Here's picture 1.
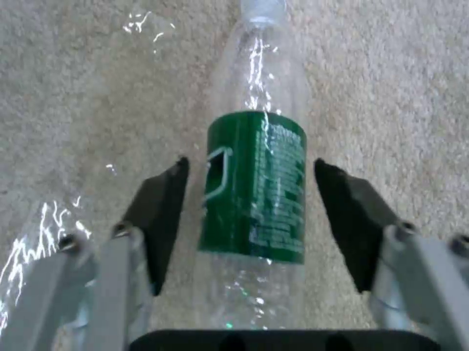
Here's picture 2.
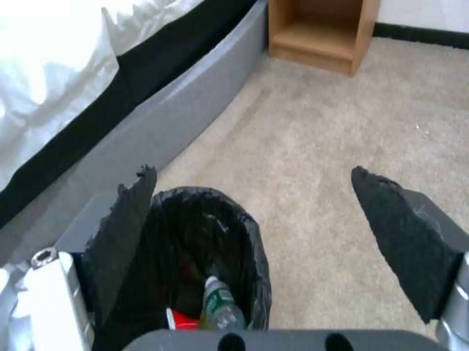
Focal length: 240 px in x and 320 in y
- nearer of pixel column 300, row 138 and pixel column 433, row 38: pixel column 300, row 138
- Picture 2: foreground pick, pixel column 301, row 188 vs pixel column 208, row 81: pixel column 301, row 188
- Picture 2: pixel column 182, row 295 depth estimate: 47.3 cm
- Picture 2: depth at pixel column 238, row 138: 87.7 cm
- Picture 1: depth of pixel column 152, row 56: 17.8 cm
